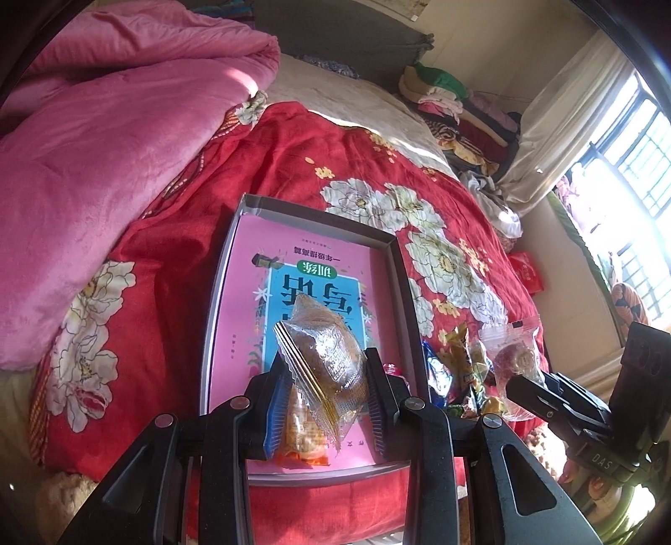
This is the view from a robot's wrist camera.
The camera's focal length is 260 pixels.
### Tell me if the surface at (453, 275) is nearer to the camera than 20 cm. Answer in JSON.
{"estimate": false}

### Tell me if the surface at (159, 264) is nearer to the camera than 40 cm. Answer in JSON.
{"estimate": true}

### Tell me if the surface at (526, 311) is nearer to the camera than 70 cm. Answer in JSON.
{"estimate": true}

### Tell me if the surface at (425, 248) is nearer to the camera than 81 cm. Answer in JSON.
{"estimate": true}

